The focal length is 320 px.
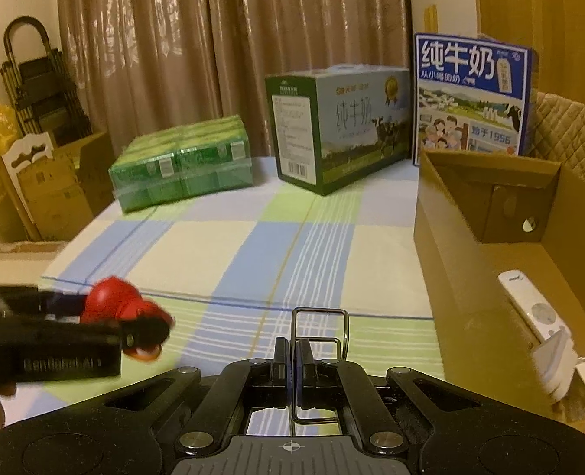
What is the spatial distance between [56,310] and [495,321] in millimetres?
281

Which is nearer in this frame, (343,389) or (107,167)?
(343,389)

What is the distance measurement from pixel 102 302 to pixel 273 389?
6.08 inches

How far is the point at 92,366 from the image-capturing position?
0.12 meters

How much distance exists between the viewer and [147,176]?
1.766 feet

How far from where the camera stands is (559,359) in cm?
16.6

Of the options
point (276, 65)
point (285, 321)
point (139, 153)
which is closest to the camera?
point (285, 321)

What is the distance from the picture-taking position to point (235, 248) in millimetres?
437

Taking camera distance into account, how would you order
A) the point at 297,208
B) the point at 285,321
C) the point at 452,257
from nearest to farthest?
the point at 452,257
the point at 285,321
the point at 297,208

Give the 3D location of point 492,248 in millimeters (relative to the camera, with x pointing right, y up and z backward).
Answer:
(269, -9, -378)

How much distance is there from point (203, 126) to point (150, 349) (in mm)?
600

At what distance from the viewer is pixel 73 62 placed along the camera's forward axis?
4.694 feet

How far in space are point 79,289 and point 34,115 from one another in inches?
61.89

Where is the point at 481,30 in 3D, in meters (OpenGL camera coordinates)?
(0.371, 0.424, -0.470)

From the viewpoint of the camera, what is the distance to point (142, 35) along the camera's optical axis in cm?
129.9

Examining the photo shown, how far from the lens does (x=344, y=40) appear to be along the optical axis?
1188mm

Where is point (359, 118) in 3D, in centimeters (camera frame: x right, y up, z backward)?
(11.3, 20.5, -52.4)

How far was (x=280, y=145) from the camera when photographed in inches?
22.32

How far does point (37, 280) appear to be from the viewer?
1.380ft

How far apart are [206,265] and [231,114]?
3.851 ft

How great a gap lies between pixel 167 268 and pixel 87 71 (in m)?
1.79

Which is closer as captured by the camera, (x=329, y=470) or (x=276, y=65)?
(x=329, y=470)
